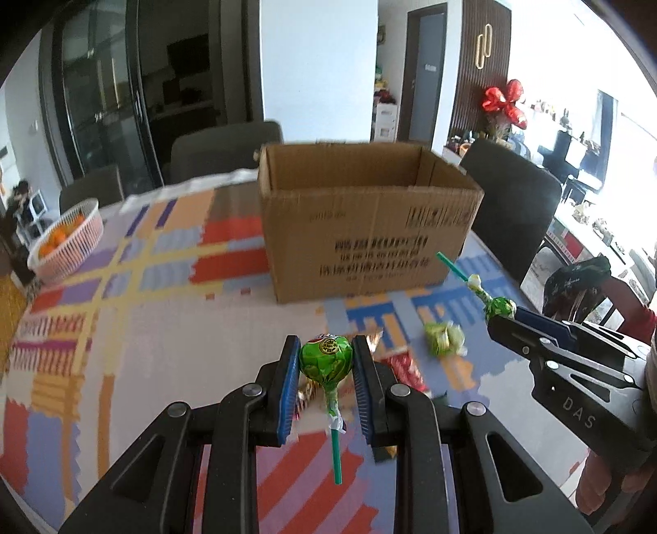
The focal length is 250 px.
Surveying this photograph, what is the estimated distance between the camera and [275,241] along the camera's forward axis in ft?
0.756

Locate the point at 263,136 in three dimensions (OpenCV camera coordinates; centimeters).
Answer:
(-19.0, -43.6, 66.5)

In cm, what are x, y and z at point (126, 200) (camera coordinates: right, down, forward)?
(-59.3, -23.6, 55.4)

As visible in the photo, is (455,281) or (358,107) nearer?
(455,281)

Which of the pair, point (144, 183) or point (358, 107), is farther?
point (144, 183)

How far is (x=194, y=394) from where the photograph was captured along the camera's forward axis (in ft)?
0.727

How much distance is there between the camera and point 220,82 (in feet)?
3.540

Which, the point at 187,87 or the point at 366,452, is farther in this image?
the point at 187,87

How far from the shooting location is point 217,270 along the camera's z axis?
35.0cm

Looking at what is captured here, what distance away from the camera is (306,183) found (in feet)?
1.115

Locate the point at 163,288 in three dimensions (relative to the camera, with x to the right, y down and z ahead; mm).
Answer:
(-243, 13, 322)

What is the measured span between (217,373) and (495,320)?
0.263 metres

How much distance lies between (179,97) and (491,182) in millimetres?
3702

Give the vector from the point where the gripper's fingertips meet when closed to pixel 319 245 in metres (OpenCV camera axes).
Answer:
(-0.005, -0.068, 0.112)

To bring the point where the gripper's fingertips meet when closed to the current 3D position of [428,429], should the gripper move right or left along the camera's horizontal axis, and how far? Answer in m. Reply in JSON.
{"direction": "right", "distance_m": 0.028}

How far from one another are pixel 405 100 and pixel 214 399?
148.14 inches

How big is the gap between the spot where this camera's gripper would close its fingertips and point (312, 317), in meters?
0.167

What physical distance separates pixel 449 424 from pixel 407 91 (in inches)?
148.71

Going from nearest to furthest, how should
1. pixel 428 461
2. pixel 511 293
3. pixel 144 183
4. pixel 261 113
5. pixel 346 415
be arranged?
pixel 428 461 < pixel 346 415 < pixel 511 293 < pixel 261 113 < pixel 144 183

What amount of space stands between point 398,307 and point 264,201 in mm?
204

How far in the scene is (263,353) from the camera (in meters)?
0.263

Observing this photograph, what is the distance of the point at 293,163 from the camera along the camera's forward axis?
0.313 metres

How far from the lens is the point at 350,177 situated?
1.118 feet

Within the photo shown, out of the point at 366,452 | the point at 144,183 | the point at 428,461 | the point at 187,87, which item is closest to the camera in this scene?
the point at 428,461

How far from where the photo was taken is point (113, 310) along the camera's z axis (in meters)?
0.288

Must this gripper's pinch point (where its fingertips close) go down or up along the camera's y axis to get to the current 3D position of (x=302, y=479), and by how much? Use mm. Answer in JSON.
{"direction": "down", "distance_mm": 143}

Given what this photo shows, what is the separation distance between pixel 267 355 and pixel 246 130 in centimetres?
68.9
